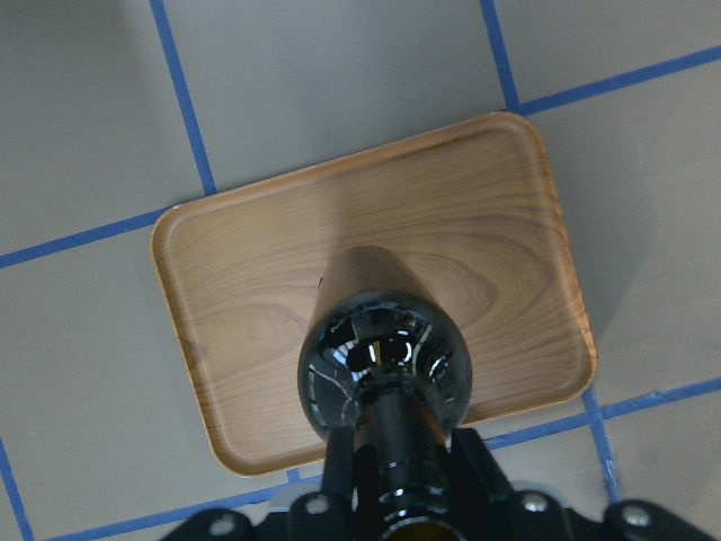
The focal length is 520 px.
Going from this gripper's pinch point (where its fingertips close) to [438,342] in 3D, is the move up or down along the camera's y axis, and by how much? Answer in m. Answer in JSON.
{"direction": "up", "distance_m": 0.030}

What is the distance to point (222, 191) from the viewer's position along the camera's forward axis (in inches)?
16.29

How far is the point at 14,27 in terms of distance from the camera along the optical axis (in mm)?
414

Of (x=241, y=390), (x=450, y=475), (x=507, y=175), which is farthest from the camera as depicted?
(x=241, y=390)

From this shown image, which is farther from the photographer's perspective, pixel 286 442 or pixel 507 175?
pixel 286 442

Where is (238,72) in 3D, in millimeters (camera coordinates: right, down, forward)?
(-99, -154, 407)

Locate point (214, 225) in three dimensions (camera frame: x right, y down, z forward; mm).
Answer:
(-120, -35, 413)

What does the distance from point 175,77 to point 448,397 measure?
13.43 inches

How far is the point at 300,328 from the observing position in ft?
1.36

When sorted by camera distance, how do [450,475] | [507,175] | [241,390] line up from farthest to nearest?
[241,390]
[507,175]
[450,475]

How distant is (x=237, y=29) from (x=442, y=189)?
7.95 inches

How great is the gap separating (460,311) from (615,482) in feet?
0.61

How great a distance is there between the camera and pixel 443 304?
406 mm

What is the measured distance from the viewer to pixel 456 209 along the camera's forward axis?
0.40 metres

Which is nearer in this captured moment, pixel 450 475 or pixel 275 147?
pixel 450 475

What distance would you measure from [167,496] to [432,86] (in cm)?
39.8

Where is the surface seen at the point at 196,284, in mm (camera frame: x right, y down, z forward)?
(-135, 12, 418)

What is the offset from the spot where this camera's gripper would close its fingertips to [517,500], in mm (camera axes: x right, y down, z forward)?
(21, -8, -46)

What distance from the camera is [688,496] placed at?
411mm

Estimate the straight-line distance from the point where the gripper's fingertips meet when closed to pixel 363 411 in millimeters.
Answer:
24

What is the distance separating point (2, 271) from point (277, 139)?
0.836 feet

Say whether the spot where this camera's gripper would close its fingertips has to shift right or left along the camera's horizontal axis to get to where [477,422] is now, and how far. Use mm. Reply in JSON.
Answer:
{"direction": "right", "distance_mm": 76}

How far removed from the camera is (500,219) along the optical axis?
39.8 cm

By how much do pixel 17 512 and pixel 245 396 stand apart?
23.1cm

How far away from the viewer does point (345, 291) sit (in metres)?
0.24

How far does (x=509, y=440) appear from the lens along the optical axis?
0.41m
